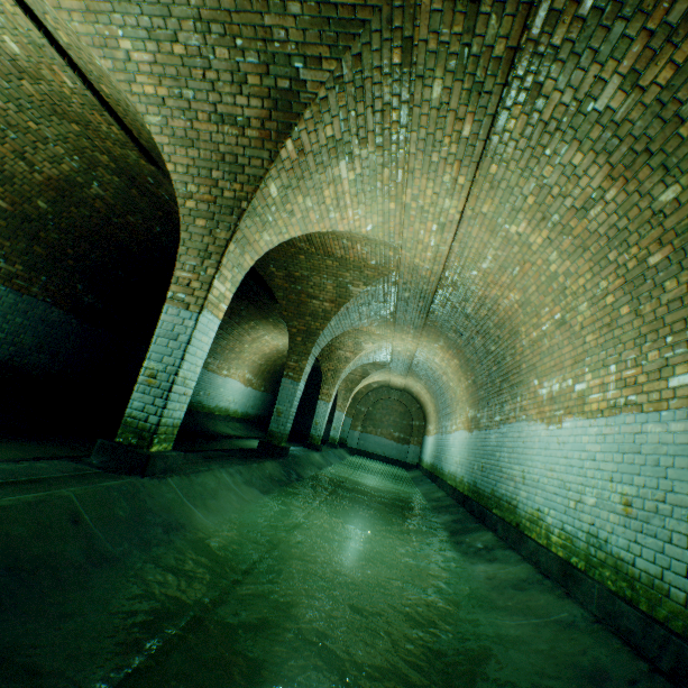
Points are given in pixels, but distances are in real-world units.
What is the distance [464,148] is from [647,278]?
226 cm

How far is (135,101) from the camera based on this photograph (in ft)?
13.3

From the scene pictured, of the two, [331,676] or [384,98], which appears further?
[384,98]

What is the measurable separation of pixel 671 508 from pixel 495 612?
1.79 meters

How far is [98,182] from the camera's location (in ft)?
22.0

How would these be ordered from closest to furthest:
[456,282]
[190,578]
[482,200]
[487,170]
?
[190,578], [487,170], [482,200], [456,282]

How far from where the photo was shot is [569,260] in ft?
14.2

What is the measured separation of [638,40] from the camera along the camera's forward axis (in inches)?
100

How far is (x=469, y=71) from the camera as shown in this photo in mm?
3208

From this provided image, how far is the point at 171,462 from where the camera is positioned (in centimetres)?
405

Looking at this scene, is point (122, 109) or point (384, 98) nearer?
point (384, 98)

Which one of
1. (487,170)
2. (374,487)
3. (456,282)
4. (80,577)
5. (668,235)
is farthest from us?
(374,487)

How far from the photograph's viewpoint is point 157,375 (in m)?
3.99

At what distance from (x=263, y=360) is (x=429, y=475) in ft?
32.0

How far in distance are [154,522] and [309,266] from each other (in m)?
6.04

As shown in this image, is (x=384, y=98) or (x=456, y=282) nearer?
(x=384, y=98)

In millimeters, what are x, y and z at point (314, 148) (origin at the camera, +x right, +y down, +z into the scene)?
(-333, -2228, 4110)

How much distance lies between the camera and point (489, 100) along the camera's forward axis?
3413mm

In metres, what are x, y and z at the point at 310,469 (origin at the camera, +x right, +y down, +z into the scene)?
(-0.89, 3.31, 9.43)

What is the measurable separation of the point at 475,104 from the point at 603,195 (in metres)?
1.53

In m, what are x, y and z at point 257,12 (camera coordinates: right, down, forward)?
(-0.77, -2.94, 3.21)

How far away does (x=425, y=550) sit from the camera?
509 cm

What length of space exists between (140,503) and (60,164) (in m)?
6.17
